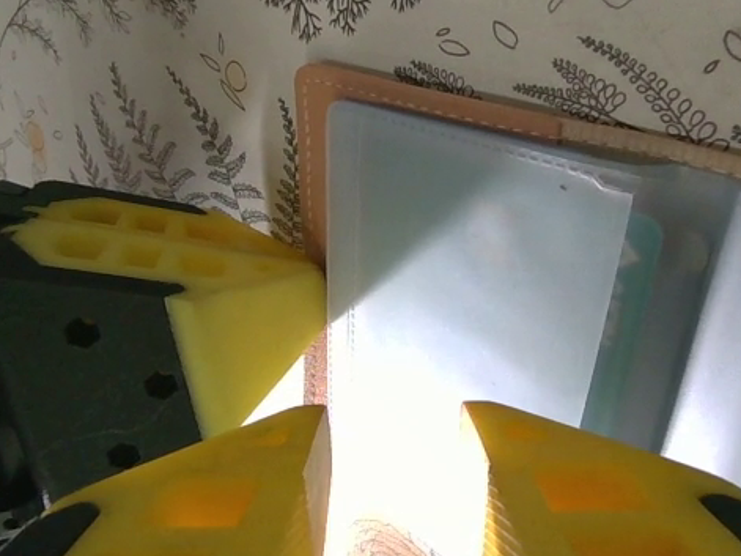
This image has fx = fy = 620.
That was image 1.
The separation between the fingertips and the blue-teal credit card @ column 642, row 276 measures 4.4 cm.
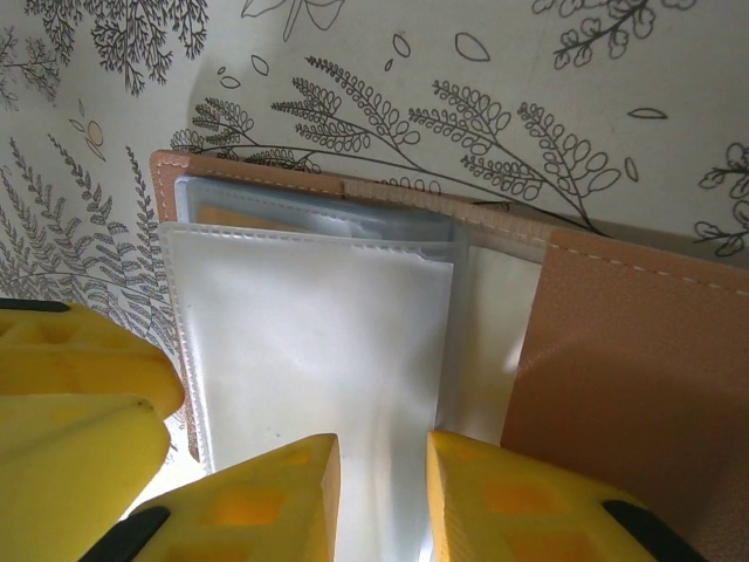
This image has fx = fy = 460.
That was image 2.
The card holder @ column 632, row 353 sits 5.1 cm from the gripper's fingertips.
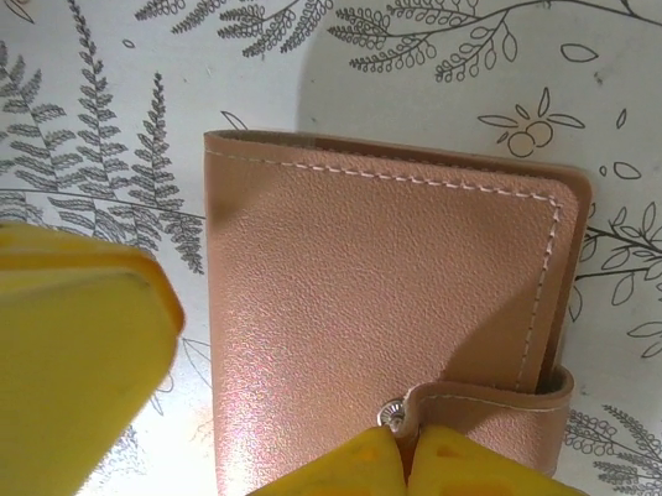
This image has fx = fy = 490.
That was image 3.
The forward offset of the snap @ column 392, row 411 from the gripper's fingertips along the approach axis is 0.8 cm.
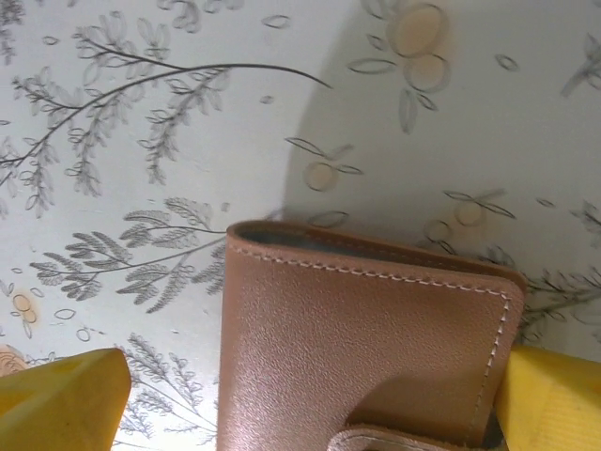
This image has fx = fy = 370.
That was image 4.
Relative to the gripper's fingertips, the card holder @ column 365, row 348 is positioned 1.4 cm to the right, 0.7 cm up and 0.2 cm back.
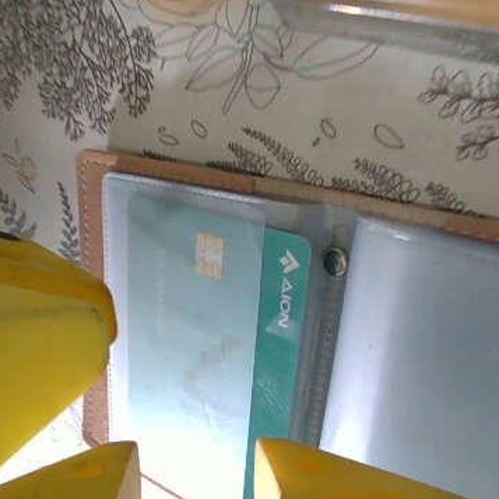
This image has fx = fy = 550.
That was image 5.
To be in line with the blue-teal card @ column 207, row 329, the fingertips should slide 0.3 cm to the right.
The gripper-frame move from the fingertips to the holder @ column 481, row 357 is 5.9 cm to the right, 0.6 cm up and 2.3 cm forward.
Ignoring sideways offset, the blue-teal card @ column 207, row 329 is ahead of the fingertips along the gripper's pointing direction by 5.0 cm.
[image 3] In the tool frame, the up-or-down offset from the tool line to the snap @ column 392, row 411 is 0.4 cm up.
